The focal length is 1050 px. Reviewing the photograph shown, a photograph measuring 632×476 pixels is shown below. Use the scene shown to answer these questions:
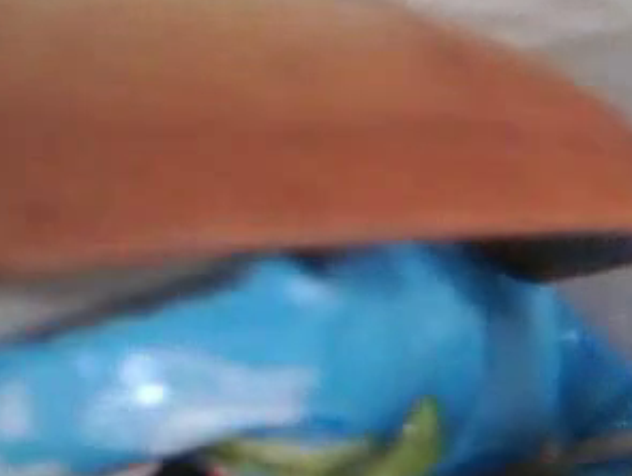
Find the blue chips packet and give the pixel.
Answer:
(363, 369)

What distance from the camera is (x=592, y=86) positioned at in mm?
154

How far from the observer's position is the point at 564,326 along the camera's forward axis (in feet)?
0.481

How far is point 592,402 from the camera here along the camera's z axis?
0.152 meters

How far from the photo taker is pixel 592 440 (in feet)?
0.503

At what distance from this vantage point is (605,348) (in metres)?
0.156
